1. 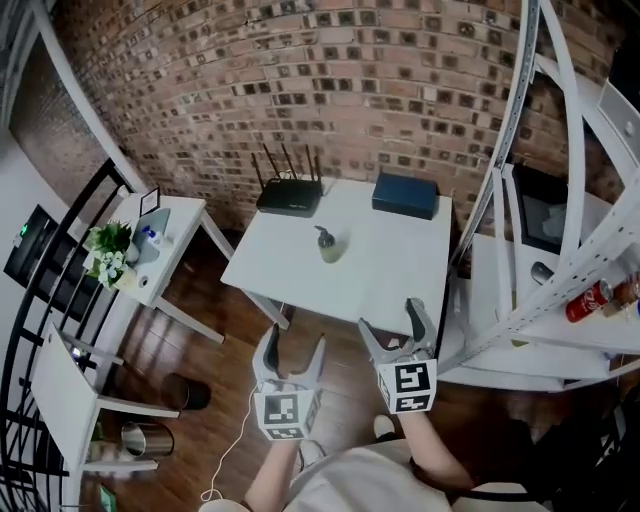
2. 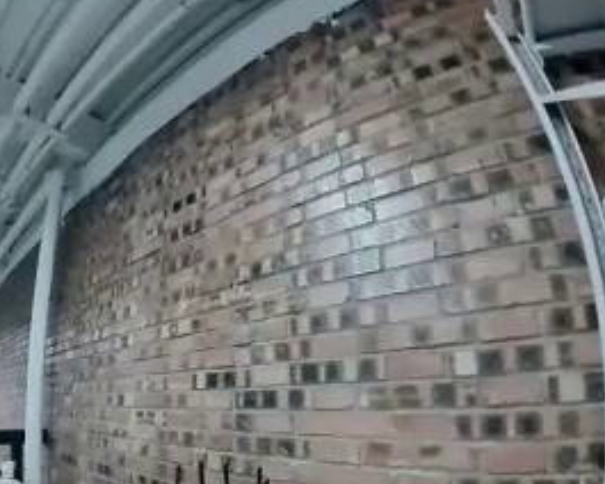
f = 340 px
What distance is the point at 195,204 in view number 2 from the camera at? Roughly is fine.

Measured from the camera, the point at 195,204 in view number 2 is 122cm away.

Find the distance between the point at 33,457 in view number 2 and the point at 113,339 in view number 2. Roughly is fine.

The direct distance between the point at 33,457 in view number 2 and the point at 113,339 in view number 2 works out to 80cm.

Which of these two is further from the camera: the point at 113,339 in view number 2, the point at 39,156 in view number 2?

Seen from the camera, of the point at 113,339 in view number 2 and the point at 39,156 in view number 2 the further one is the point at 39,156 in view number 2.

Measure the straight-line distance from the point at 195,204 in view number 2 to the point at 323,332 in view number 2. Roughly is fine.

Straight-line distance, the point at 195,204 in view number 2 to the point at 323,332 in view number 2: 69cm.

